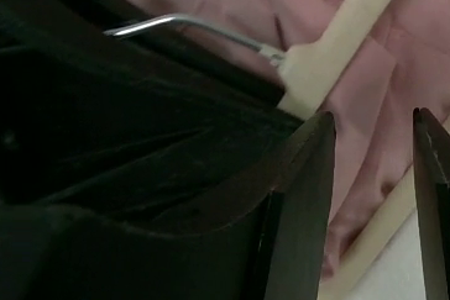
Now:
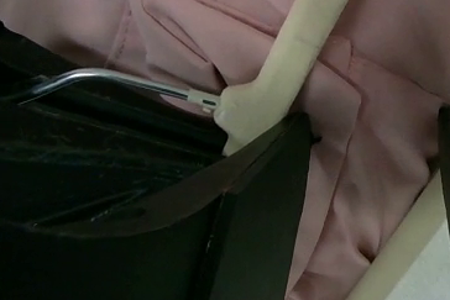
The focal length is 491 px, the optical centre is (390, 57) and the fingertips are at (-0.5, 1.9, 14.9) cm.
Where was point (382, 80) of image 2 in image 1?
[414, 48]
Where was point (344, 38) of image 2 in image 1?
[388, 12]
